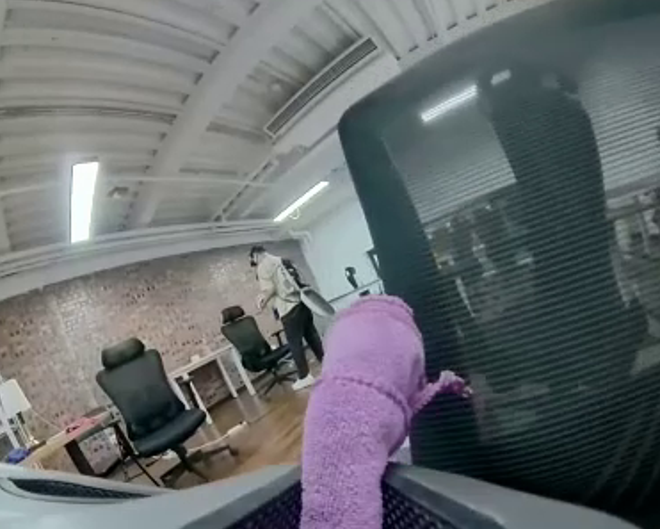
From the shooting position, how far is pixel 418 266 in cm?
18.5

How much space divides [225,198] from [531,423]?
458.5cm

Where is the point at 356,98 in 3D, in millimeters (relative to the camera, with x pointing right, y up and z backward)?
(270, 1819, -2836)

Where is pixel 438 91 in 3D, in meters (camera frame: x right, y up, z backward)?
(0.093, 0.158, -0.221)

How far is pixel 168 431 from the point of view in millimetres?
1381

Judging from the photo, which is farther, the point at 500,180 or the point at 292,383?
the point at 292,383

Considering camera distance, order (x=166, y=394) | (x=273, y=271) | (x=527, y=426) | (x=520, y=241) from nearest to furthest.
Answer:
(x=527, y=426), (x=520, y=241), (x=166, y=394), (x=273, y=271)

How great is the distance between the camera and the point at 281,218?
4.700 meters

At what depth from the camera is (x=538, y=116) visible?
0.162 metres

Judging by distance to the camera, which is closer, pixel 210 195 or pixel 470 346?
pixel 470 346

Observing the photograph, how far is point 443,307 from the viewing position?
0.165 m

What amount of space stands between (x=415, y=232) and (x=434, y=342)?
0.081m

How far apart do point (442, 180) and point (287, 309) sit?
263.7 centimetres

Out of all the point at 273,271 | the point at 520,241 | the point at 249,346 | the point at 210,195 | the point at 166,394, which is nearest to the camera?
the point at 520,241

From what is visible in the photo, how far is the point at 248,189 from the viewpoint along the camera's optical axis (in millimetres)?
4117

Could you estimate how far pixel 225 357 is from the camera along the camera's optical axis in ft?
12.437

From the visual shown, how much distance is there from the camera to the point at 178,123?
2.350 metres

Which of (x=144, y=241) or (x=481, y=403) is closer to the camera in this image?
(x=481, y=403)

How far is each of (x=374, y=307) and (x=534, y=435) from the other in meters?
0.127

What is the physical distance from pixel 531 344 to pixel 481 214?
9.0 centimetres

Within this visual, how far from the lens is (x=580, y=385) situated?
0.346 ft

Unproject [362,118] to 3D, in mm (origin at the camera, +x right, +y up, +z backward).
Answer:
(31, 149, -268)

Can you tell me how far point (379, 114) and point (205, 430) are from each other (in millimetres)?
3236
